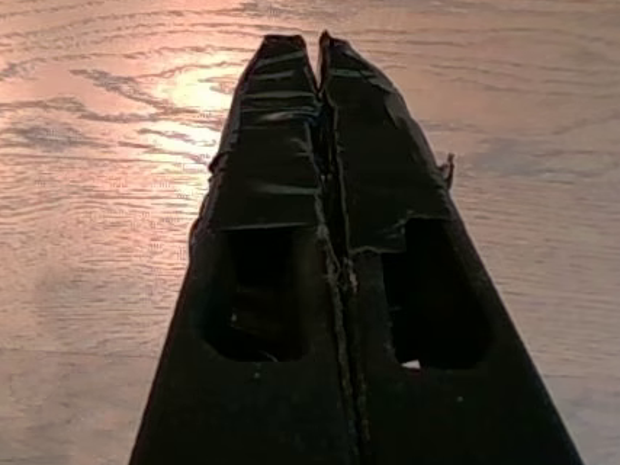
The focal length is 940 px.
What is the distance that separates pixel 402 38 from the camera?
0.655 metres

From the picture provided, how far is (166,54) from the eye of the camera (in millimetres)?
638

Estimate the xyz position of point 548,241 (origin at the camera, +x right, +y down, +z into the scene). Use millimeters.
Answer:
(158, 5, 651)

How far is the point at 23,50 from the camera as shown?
630mm

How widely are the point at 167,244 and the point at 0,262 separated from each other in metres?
0.113

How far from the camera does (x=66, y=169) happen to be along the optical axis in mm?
625

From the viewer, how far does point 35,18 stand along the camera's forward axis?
632 millimetres

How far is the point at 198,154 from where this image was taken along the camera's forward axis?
63.6cm

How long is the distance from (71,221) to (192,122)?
106 millimetres

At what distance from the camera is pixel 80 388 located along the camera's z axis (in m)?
0.614

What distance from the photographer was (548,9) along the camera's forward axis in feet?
2.183

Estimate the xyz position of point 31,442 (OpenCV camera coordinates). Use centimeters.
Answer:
(-18.2, 13.5, 60.8)

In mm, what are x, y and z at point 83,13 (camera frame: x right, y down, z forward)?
(-161, -154, 636)

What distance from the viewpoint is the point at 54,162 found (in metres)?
0.625
